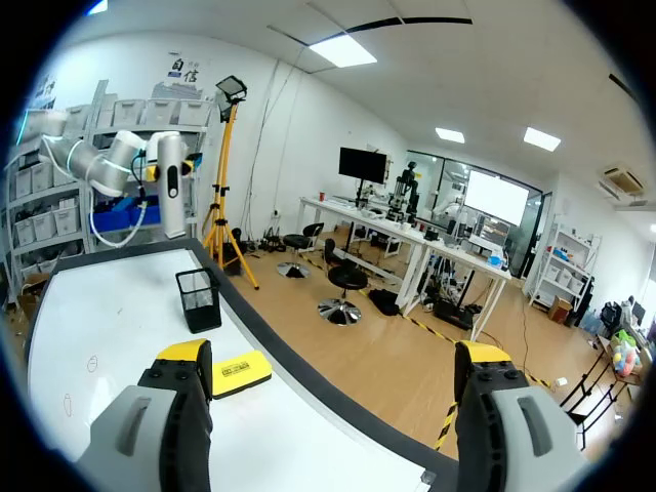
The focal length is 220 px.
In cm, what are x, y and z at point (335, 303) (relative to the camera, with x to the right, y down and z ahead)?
(1.9, 46.4, 186.1)

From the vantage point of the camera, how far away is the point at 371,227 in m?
1.949

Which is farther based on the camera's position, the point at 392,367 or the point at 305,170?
the point at 305,170

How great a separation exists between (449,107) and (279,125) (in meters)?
2.657

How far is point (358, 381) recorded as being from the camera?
1144 millimetres

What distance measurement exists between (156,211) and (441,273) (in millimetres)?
3326

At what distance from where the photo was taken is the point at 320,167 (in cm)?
329.9

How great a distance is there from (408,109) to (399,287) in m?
3.169

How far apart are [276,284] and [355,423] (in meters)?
1.896

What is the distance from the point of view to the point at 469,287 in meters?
2.974

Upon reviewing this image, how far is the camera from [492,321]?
6.488ft

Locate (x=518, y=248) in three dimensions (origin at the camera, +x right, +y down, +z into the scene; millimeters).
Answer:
(4637, -62, 3958)

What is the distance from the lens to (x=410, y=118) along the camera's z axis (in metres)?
3.568

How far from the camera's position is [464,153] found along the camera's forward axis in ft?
14.661

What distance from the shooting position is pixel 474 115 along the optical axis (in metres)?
2.419

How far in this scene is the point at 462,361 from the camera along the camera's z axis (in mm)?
76

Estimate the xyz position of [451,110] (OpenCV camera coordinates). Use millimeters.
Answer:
(1929, -2303, 2587)

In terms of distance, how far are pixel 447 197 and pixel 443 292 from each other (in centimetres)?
124.9

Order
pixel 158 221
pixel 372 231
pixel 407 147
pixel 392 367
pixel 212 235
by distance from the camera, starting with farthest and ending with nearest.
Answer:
1. pixel 407 147
2. pixel 372 231
3. pixel 212 235
4. pixel 158 221
5. pixel 392 367

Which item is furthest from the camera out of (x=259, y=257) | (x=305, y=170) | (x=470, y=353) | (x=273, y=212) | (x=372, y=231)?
(x=372, y=231)

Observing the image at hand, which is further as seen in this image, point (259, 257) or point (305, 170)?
point (305, 170)

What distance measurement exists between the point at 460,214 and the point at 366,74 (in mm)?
2345
